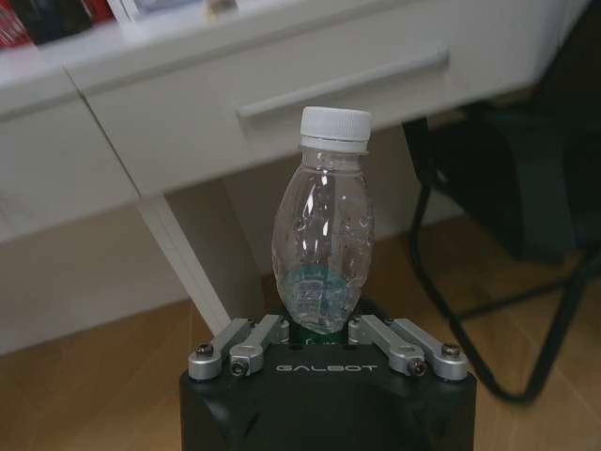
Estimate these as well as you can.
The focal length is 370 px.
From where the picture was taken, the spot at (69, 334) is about 118.0 centimeters away.
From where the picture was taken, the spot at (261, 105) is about 37.9 centimeters away.
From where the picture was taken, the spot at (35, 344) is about 118.0 centimeters away.
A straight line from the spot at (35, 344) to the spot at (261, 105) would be 124.4 centimeters long.
